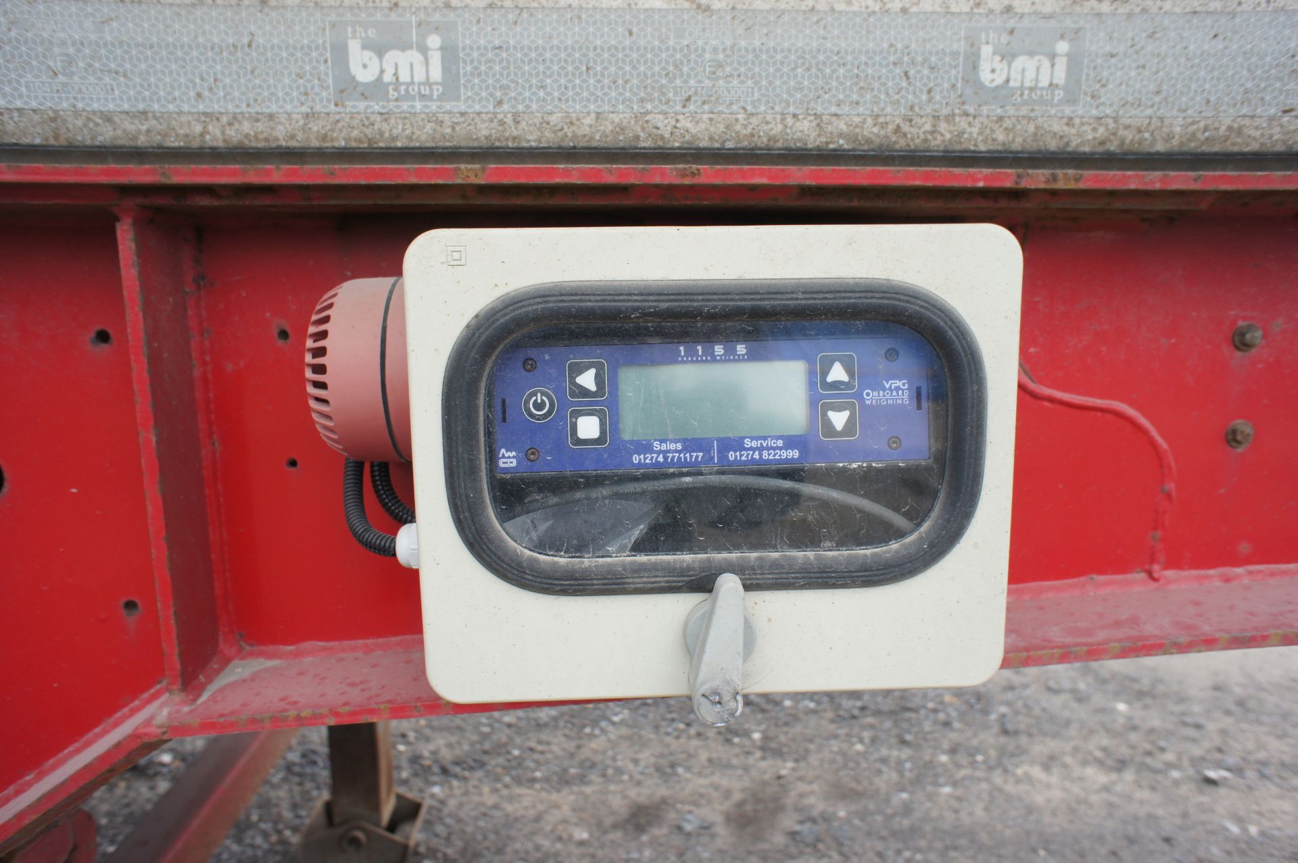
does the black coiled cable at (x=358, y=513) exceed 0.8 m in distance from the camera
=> nope
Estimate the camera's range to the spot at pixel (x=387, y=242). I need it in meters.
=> around 0.470 m
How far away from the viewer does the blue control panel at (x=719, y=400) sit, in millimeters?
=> around 390 mm
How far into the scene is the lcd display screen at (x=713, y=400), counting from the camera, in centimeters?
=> around 39.0 cm
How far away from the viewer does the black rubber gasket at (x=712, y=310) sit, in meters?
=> around 0.377 m
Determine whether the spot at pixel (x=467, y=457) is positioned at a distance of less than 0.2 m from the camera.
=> nope
